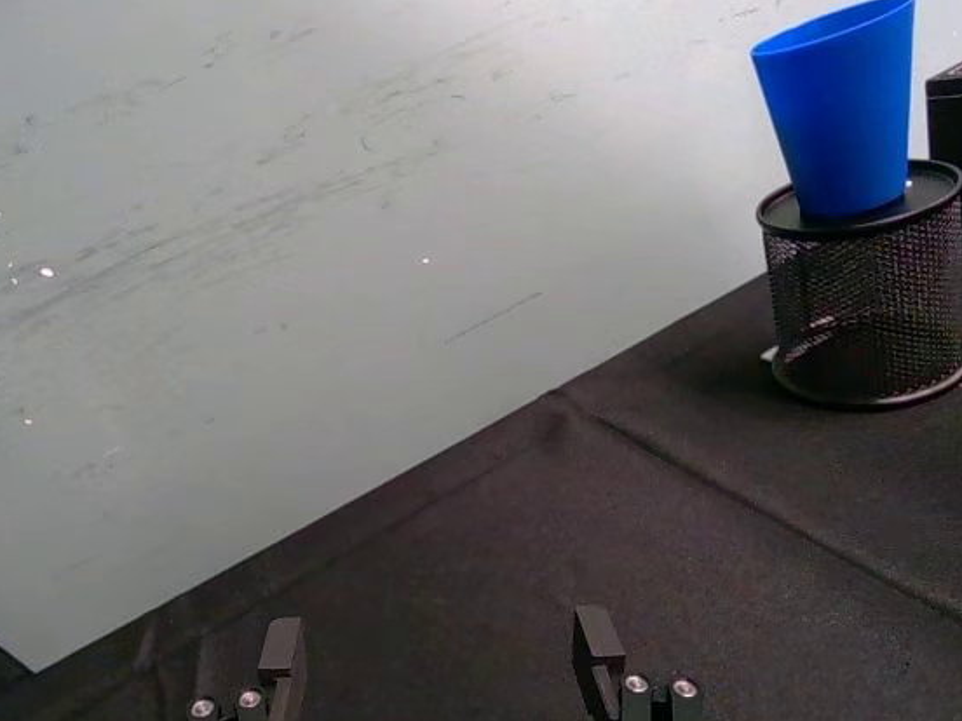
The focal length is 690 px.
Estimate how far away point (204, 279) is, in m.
0.64
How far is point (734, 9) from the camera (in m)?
0.71
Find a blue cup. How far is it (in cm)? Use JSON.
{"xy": [833, 72], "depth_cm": 28.6}
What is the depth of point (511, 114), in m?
0.68
